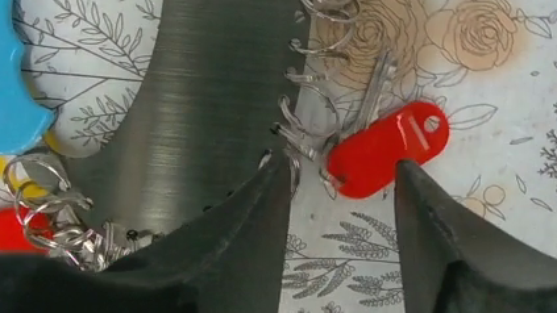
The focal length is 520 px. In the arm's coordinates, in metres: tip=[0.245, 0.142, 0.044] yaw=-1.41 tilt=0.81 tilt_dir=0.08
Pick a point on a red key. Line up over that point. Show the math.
Red key: at (414, 134)
Going straight down, the gripper lands at: (334, 152)
Error right in the image ~ 0.028 m
Error up in the image ~ 0.007 m
Image right, in the arm's axes = (cos(yaw), sin(yaw)) = (cos(-1.41), sin(-1.41)) = (0.160, -0.987)
Image up, in the arm's axes = (-sin(yaw), cos(yaw)) = (0.987, 0.160)
Move = error right * image right + error up * image up = 0.028 * (0.160, -0.987) + 0.007 * (0.987, 0.160) = (0.011, -0.027) m
Target = tip + move = (0.245, 0.142) + (0.011, -0.027) = (0.256, 0.115) m
Distance to move = sqrt(0.011**2 + (-0.027)**2) = 0.029 m
Lined up to begin with (within 0.02 m)? 0.029 >= 0.02, so no
